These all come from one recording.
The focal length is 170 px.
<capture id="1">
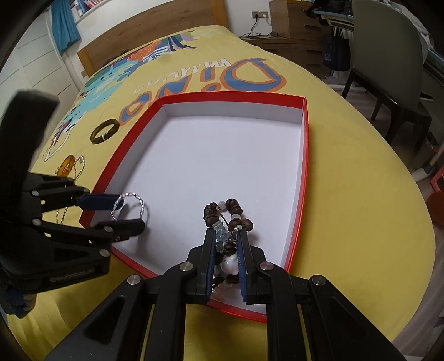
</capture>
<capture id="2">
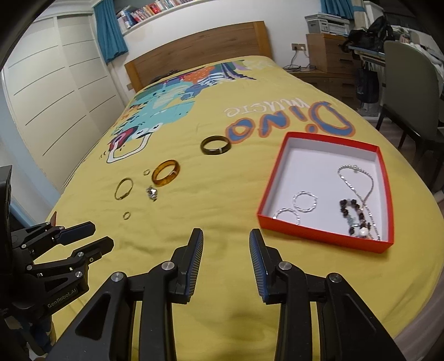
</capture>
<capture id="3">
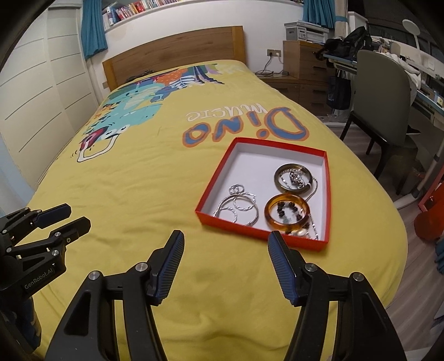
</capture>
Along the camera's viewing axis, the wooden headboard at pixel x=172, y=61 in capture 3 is 134.4 cm out.
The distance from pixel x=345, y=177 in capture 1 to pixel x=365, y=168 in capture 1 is 3.6 cm.
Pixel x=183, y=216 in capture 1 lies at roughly 15.6 cm from the camera.
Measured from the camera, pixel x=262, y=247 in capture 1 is 12.7 cm away.
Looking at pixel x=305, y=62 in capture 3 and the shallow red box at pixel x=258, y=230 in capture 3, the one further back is pixel x=305, y=62 in capture 3.
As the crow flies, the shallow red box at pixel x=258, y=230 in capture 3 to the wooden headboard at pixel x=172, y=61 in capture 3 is 187.7 cm.
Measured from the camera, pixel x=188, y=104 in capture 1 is 21.2 cm away.
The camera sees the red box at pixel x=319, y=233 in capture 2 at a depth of 18.7 cm.
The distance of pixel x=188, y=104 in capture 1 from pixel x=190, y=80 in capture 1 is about 16.2 cm.
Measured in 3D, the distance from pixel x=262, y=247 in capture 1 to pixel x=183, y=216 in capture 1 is 7.7 cm.
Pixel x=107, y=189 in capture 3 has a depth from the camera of 36.3 cm.
